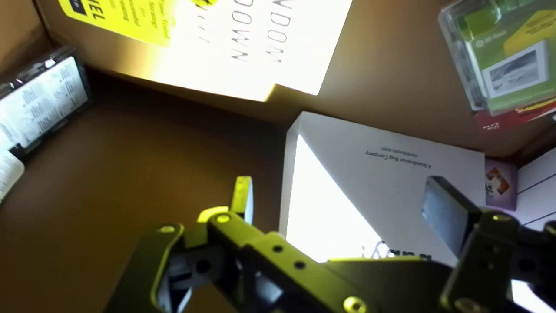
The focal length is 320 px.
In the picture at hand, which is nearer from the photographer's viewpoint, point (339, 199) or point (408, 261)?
point (408, 261)

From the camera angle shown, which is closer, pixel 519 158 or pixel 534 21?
pixel 534 21

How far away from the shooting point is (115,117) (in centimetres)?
39.9

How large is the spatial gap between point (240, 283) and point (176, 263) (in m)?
0.021

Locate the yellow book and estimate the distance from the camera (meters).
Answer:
(261, 48), 0.231 meters

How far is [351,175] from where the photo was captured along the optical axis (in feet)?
1.098

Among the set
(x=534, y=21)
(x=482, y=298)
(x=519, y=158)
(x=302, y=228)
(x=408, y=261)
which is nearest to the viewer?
(x=482, y=298)

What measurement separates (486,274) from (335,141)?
10.33 inches

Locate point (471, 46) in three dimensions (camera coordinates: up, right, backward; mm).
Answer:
(78, 136, -226)

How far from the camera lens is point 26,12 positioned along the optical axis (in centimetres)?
31.7

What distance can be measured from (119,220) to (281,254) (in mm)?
299

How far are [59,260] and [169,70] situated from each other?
0.217 metres

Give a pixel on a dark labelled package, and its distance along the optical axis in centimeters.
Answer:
[48, 100], 34.8 centimeters

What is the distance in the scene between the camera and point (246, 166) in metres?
0.373

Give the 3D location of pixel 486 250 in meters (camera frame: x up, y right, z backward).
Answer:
(-0.027, 0.059, -0.091)

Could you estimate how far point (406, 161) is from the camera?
353 mm

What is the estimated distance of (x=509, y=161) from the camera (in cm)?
40.5

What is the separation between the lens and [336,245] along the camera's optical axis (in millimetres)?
314

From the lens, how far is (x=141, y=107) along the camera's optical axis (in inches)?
16.10
